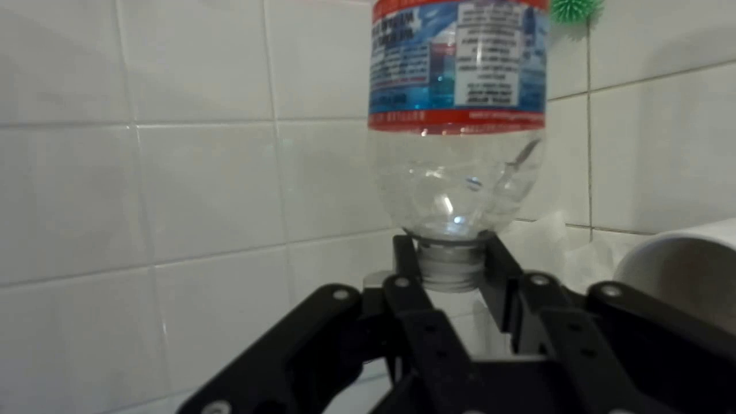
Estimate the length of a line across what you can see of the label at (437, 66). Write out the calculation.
True span ≈ 5.9 cm
Endpoints: (371, 66), (545, 66)
Apparent span = 545 - 371 = 174 px
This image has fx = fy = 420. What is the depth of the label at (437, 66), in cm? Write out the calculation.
Distance from the camera = focal length · true span / apparent span = 420 · 5.9 / 174 = 14.2 cm
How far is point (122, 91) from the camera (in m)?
0.317
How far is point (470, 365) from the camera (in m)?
0.086
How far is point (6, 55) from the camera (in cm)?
28.8
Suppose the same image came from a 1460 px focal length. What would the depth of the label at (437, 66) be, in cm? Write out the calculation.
Distance from the camera = focal length · true span / apparent span = 1460 · 5.9 / 174 = 49.5 cm
